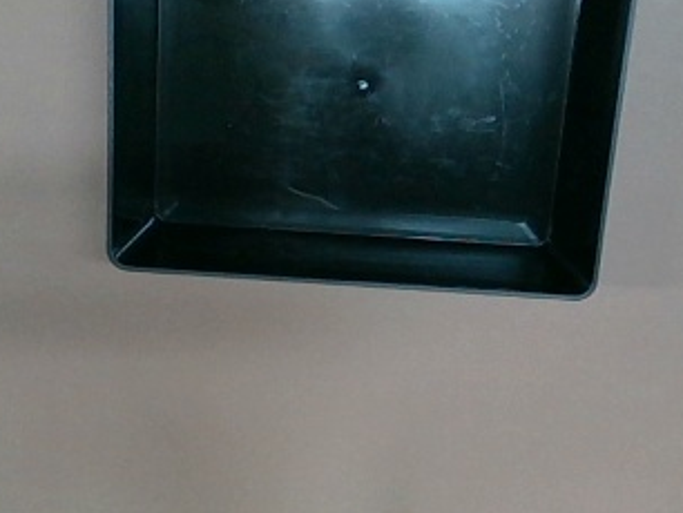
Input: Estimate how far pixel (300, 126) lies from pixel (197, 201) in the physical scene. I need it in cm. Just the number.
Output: 9.7
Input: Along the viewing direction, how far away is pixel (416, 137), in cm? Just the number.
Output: 63.5
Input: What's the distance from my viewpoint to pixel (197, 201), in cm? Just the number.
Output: 65.1
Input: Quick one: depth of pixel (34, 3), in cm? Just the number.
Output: 61.6
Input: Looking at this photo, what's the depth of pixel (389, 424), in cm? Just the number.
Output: 69.7
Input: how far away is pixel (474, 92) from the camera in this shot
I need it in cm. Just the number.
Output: 62.5
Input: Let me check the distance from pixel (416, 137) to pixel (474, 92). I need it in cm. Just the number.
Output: 5.3
